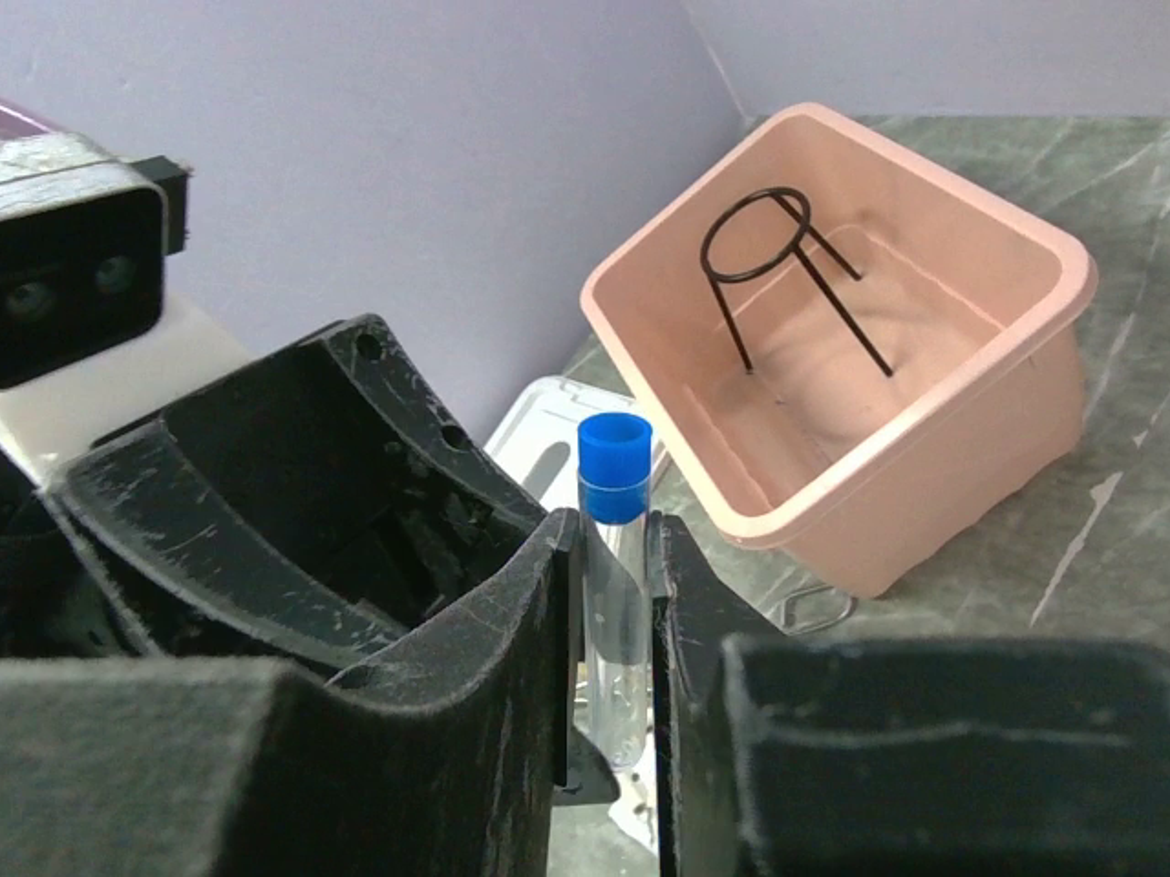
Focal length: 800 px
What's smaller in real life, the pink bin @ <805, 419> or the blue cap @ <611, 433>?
The blue cap.

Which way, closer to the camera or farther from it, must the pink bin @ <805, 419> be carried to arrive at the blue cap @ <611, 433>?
Closer.

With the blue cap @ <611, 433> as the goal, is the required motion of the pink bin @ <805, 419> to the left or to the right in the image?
Left.

